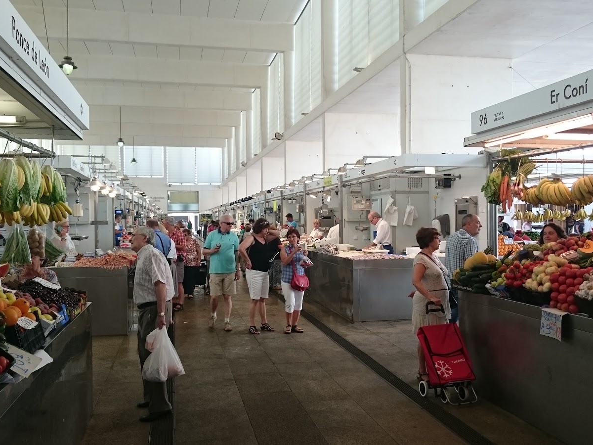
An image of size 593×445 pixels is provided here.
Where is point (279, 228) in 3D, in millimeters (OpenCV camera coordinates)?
(-484, 161, 15530)

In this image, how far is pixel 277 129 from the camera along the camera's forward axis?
19.9m

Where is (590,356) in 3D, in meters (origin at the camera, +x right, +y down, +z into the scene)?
(2.11, 0.96, 3.88)

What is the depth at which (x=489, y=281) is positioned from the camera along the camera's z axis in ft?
17.3

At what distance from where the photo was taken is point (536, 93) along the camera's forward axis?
5075mm

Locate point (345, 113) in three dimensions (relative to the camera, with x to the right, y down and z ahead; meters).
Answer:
(1.18, -2.64, 13.23)

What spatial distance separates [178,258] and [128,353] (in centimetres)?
387

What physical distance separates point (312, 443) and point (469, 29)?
621 cm

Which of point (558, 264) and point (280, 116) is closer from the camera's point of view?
point (558, 264)

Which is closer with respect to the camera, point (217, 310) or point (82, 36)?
point (217, 310)

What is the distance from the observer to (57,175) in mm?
4485

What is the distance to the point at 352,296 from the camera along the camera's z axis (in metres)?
8.85

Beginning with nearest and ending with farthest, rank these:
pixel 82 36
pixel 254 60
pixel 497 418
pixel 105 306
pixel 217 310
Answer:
pixel 497 418 < pixel 105 306 < pixel 217 310 < pixel 82 36 < pixel 254 60

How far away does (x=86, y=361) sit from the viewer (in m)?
4.55

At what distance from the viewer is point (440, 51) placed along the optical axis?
8.88m

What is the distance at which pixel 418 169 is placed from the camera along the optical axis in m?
8.69

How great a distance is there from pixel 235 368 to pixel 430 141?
16.9ft

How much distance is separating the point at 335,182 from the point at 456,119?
2749 mm

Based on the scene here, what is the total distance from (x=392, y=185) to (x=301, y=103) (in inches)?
255

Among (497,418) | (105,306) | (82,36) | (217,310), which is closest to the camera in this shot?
(497,418)

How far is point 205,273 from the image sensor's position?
1267 centimetres

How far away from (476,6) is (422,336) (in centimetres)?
444

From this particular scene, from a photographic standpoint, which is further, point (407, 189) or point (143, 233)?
point (407, 189)
